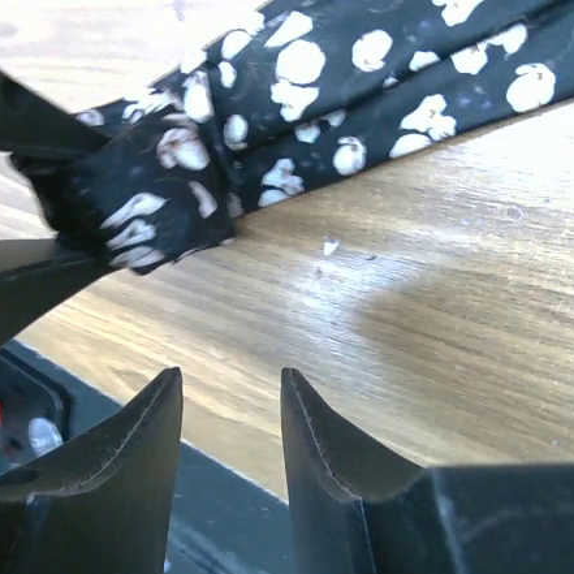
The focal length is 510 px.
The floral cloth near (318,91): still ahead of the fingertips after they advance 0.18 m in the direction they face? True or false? False
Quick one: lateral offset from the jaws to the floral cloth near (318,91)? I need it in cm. Right by 2.9 cm
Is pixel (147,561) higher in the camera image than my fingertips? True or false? False
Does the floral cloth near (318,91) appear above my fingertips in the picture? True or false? True
